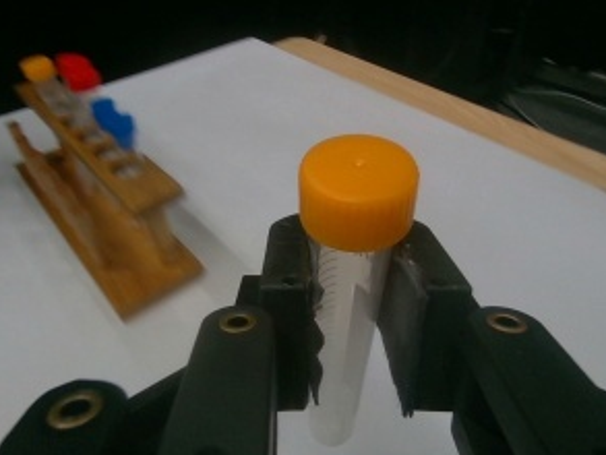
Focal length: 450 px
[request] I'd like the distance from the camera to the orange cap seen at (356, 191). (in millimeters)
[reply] 63 mm
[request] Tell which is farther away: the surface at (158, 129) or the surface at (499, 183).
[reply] the surface at (158, 129)
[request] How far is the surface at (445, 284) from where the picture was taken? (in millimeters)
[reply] 70 mm
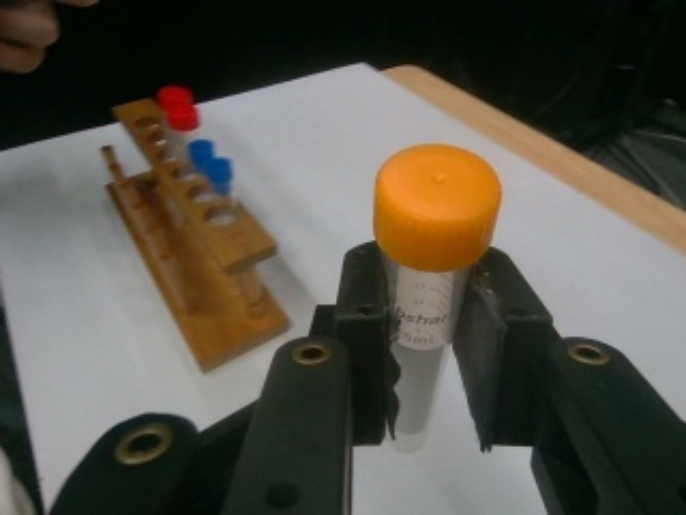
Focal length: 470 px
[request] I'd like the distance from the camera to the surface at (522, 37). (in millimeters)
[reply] 1471 mm
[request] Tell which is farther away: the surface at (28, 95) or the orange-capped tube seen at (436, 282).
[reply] the surface at (28, 95)
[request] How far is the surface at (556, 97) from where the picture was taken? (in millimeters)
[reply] 1495 mm
